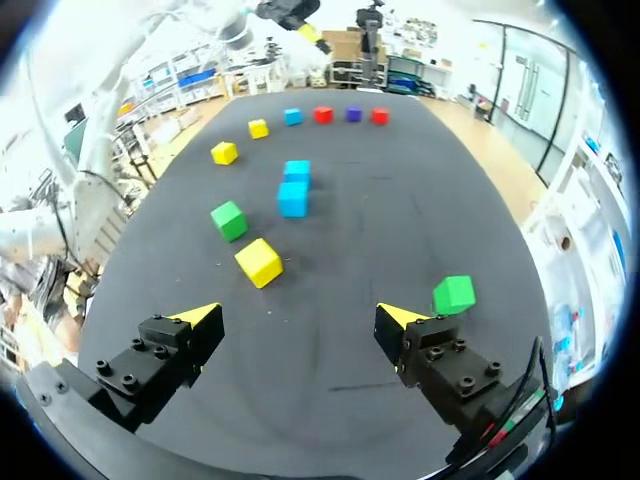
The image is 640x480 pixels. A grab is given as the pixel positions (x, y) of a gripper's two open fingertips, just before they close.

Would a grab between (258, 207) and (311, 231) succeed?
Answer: No

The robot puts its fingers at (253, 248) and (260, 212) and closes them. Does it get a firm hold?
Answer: No

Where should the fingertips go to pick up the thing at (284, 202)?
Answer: [[273, 205], [316, 204]]

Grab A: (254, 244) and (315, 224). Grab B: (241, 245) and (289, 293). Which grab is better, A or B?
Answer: B

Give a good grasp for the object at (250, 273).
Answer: [[240, 284], [282, 253]]

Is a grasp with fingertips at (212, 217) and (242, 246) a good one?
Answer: Yes

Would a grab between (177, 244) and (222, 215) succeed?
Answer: No

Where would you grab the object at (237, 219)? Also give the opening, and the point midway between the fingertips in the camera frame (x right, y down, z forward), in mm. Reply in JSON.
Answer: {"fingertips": [[213, 238], [249, 215]], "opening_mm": 53, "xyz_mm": [-90, -7, 244]}

